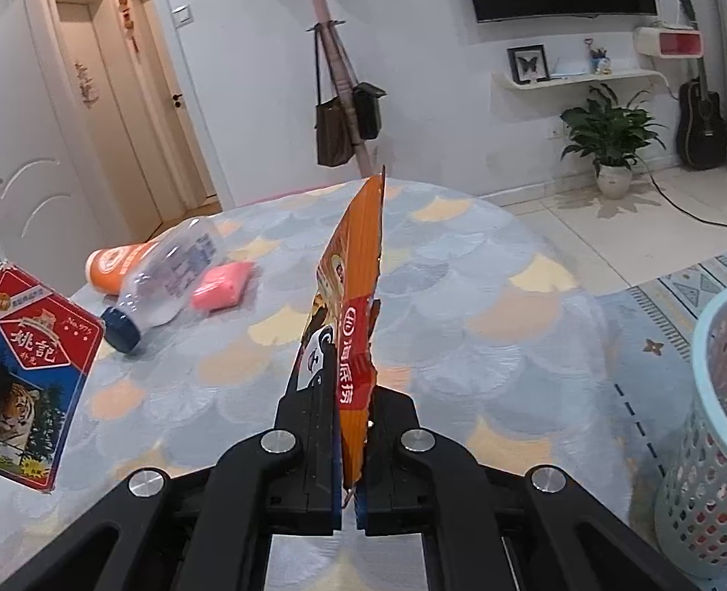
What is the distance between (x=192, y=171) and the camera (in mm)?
3234

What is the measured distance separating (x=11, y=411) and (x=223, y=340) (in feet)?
0.618

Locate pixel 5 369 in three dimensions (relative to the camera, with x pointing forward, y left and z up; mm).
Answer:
(127, 149, -36)

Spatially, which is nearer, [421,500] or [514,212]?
[421,500]

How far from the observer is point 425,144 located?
1791 millimetres

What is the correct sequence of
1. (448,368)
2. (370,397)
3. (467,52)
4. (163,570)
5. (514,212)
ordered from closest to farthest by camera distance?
1. (163,570)
2. (370,397)
3. (448,368)
4. (467,52)
5. (514,212)

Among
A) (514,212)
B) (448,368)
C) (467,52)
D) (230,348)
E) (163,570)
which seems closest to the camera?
(163,570)

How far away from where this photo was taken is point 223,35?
1.465m

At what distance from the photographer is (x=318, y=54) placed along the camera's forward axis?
1347 mm

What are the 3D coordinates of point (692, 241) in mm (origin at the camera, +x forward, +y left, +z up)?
(1339, -1379, 187)

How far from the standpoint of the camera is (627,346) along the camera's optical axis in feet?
1.956

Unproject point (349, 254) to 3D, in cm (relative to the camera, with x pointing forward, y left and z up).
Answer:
(9.6, 0.3, 0.9)

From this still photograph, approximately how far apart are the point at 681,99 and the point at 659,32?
476 millimetres

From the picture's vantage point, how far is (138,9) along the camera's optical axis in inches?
96.21

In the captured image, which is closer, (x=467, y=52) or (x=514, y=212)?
(x=467, y=52)

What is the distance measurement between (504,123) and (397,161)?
0.541m

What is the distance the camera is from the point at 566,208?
1.797 m

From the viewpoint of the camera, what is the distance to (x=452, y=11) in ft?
4.805

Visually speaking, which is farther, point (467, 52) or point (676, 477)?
point (467, 52)

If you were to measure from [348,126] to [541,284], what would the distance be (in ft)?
4.472

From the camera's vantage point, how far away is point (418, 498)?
7.3 centimetres

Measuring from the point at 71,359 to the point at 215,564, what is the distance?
14.8 centimetres

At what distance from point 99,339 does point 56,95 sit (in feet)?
7.784
